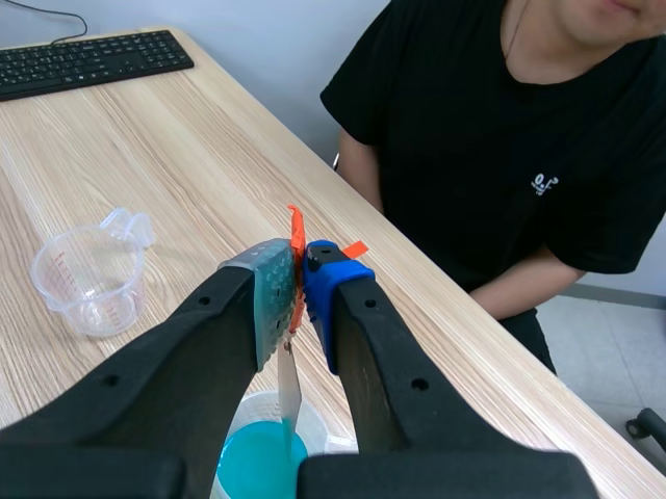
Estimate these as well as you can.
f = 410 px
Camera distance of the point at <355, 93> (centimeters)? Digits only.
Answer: 64.9
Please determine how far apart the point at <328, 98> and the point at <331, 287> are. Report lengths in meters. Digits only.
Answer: 0.651
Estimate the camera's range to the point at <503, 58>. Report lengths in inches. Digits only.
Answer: 19.4
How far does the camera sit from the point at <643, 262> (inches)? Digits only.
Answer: 54.0
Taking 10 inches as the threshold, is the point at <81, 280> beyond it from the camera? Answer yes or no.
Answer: Yes.
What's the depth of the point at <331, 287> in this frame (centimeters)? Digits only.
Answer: 9.9
